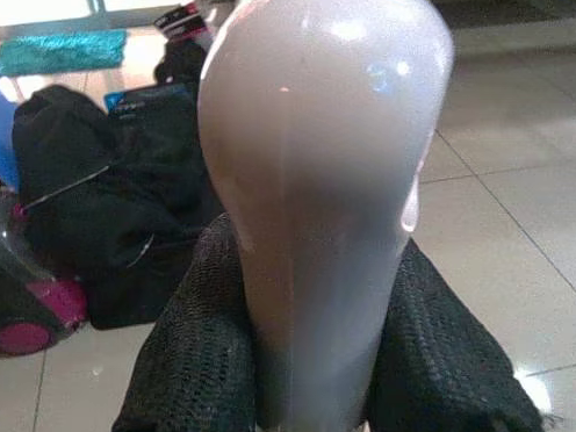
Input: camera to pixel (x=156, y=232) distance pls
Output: 76.2 centimetres
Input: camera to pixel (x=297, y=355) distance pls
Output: 6.4 centimetres
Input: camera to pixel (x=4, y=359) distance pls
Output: 85.2 centimetres
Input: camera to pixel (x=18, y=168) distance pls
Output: 77.1 centimetres
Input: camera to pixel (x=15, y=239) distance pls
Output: 75.6 centimetres
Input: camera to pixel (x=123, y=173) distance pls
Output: 77.9 centimetres
